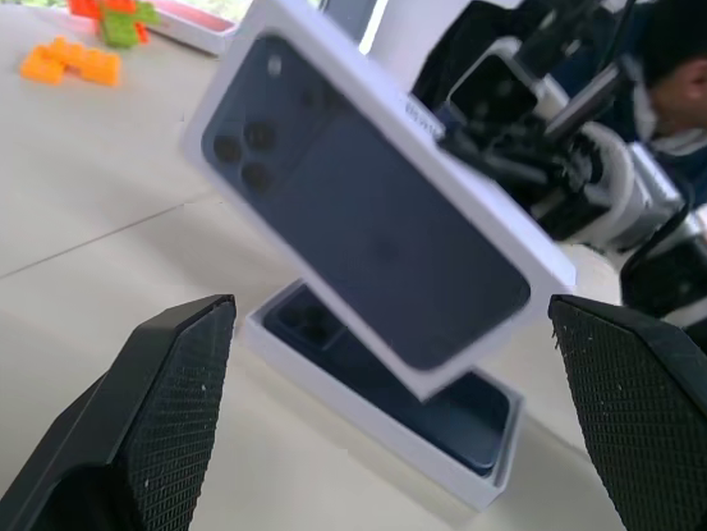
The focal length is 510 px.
Of pixel <151, 21> and pixel <646, 236>, which lies nearer to the camera?
[A] pixel <151, 21>
[B] pixel <646, 236>
B
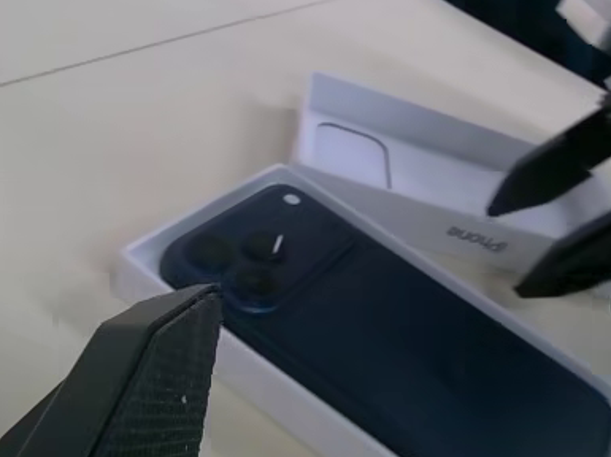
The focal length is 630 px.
Of pixel <184, 219> and pixel <140, 397>, which lies nearer to the camera?
[A] pixel <140, 397>
[B] pixel <184, 219>
A
